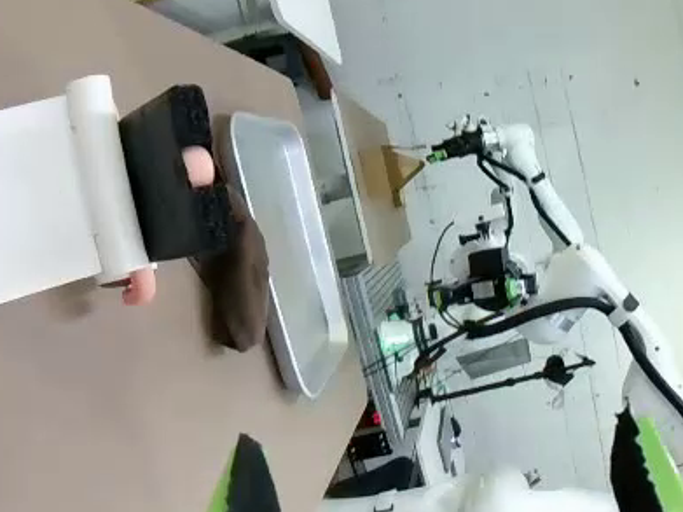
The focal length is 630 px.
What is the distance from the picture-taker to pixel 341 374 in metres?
1.024

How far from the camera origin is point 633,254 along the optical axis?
140.92 inches

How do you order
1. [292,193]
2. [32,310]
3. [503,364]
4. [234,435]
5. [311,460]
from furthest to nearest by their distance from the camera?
[503,364], [292,193], [311,460], [234,435], [32,310]

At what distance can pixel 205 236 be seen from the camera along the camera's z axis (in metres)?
0.301

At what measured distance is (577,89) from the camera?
3.590 metres

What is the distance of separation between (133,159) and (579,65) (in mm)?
3771

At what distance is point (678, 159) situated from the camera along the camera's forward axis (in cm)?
343.1

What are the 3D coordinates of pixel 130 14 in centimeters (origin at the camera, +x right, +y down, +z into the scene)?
(-20.7, -22.9, 55.4)

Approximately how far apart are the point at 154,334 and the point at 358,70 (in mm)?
3693

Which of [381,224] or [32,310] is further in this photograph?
[381,224]

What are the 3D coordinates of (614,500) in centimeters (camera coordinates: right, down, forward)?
(43.2, 39.7, 89.7)

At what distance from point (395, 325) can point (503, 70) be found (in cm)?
223.0

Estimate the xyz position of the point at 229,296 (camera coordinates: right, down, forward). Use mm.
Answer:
(-109, 38, 606)

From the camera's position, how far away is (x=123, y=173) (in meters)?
0.331

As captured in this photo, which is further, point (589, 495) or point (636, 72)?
point (636, 72)

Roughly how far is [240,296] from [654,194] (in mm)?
3542

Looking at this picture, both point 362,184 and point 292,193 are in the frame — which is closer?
point 292,193

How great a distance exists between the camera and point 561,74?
11.839 feet

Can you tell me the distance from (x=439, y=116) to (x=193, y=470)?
11.744ft

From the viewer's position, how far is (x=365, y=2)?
3.911 meters

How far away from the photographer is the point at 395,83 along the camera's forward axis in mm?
3903

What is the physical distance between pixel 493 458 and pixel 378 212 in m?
2.239

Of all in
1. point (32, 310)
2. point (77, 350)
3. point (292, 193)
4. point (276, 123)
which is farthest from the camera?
point (292, 193)
